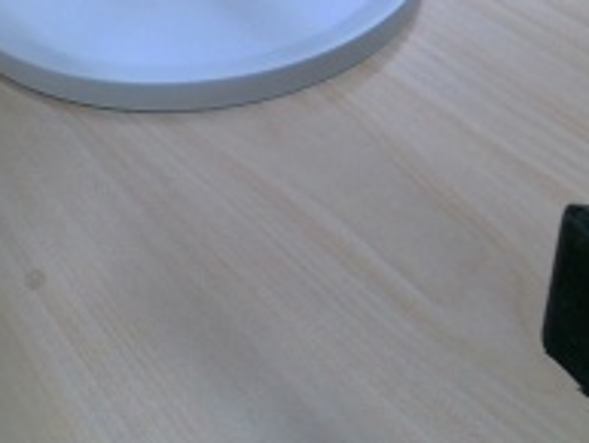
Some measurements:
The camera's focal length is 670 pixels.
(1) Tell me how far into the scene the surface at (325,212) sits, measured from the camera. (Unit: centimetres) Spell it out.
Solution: twenty centimetres
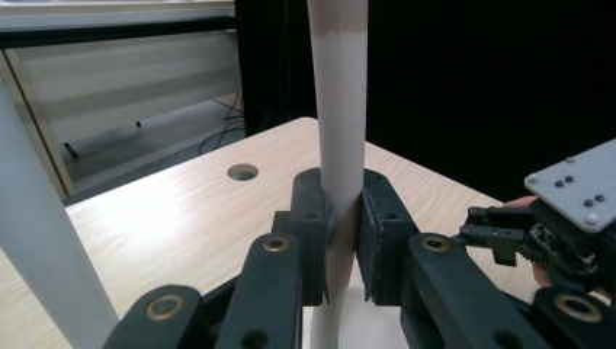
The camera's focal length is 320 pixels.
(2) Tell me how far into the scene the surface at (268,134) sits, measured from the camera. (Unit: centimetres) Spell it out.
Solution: sixty-two centimetres
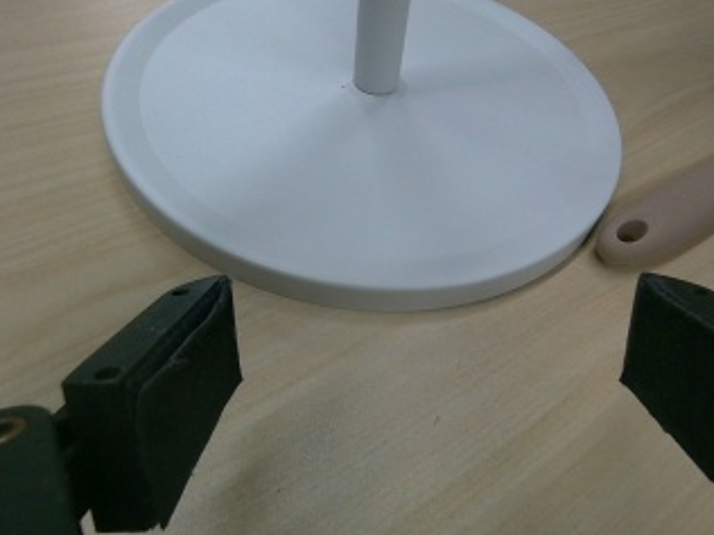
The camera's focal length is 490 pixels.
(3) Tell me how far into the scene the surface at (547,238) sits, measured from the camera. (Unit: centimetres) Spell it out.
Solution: sixteen centimetres
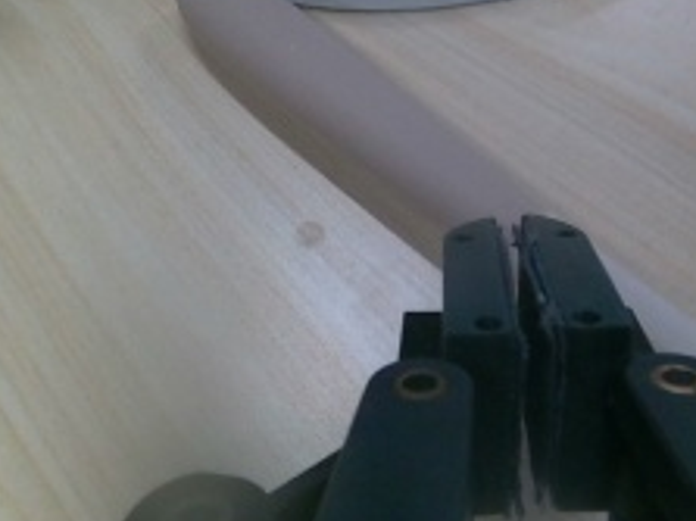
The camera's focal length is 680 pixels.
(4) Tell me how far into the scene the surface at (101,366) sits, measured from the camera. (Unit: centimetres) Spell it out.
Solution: fourteen centimetres
